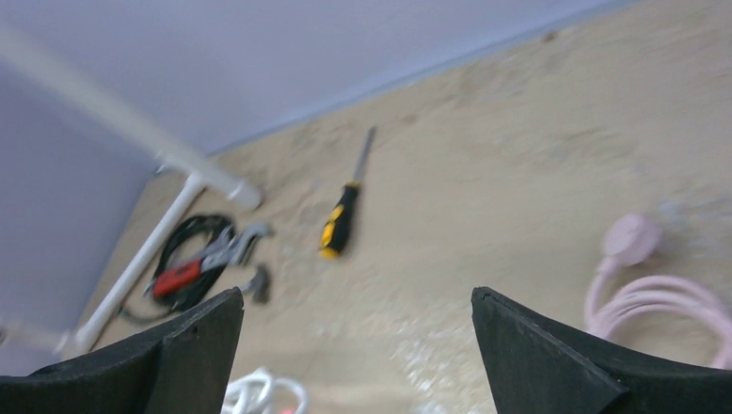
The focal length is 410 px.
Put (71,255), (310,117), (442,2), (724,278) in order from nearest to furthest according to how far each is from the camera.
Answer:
1. (724,278)
2. (442,2)
3. (310,117)
4. (71,255)

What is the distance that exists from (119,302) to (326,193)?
0.448m

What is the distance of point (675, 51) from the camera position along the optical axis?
36.5 cm

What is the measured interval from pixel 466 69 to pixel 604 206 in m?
0.248

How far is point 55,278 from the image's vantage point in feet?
2.554

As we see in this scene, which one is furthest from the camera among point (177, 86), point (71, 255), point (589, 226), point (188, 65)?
point (71, 255)

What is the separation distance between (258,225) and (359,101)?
0.753 ft

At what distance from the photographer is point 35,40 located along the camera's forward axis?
70.7 centimetres

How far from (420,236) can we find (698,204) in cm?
22.9

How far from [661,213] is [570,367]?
1.035ft

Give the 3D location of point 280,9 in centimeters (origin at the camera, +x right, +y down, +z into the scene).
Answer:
(-12.0, -27.8, 57.2)

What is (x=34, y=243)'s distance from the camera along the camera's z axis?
2.495ft

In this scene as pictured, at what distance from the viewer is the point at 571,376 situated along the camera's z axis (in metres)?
0.063

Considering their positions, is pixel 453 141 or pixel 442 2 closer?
pixel 453 141

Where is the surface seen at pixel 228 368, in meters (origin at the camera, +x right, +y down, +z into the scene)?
(-0.034, 0.040, 0.100)

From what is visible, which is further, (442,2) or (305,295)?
(442,2)

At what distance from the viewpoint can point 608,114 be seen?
0.372 meters

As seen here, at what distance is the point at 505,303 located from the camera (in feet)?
0.348

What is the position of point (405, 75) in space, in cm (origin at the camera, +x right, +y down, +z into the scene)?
(5.4, -18.3, 56.9)

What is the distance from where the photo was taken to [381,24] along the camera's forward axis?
56.6 centimetres

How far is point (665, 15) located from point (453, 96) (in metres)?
0.215

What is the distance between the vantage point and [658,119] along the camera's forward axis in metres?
0.345
